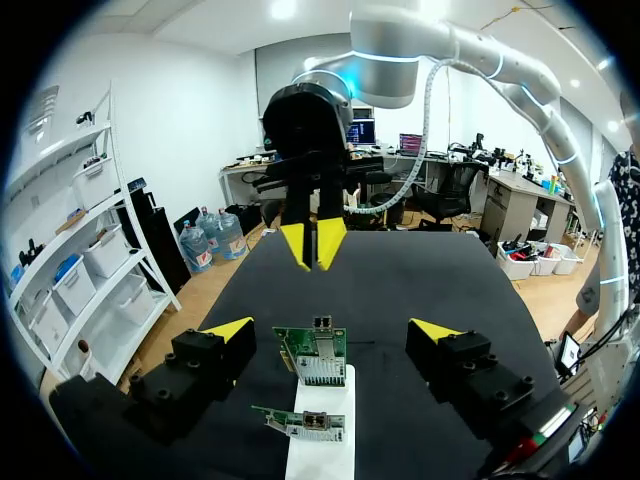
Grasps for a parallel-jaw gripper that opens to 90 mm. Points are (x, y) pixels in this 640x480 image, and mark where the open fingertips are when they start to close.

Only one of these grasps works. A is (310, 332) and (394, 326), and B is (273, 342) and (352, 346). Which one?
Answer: B

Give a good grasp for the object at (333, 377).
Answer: [[269, 342], [356, 343]]

